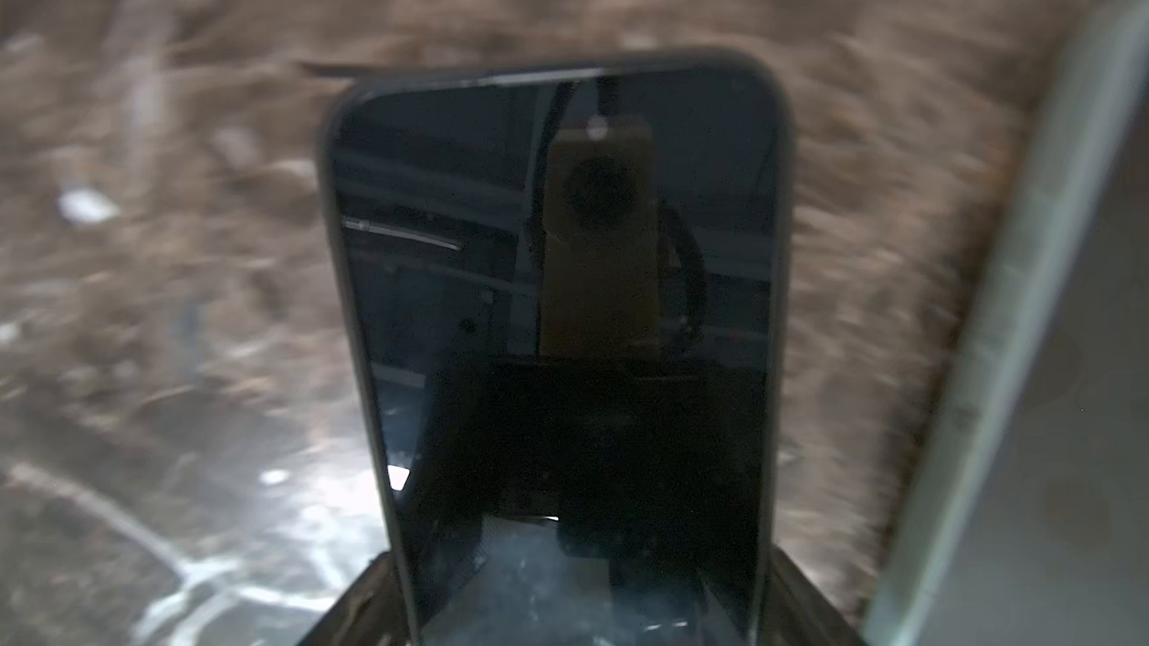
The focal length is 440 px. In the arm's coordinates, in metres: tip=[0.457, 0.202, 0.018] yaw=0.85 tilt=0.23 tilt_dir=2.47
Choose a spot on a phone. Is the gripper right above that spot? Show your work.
Phone: pixel (563, 612)
Spot straight below the gripper: (578, 575)
Offset right in the picture: about -0.003 m
Offset up in the picture: about -0.005 m
Picture right, in the arm's axes = (cos(yaw), sin(yaw)) = (cos(0.85), sin(0.85)) = (0.660, 0.751)
Picture up, in the arm's axes = (-sin(yaw), cos(yaw)) = (-0.751, 0.660)
Move = offset right * picture right + offset up * picture up = -0.003 * (0.660, 0.751) + (-0.005) * (-0.751, 0.660) = (0.002, -0.006) m
Goal = tip + move = (0.457, 0.202) + (0.002, -0.006) = (0.459, 0.196) m
Length of the move = sqrt(0.002^2 + (-0.006)^2) = 0.006 m
Lined up (within 0.02 m)? 0.006 < 0.02, so yes
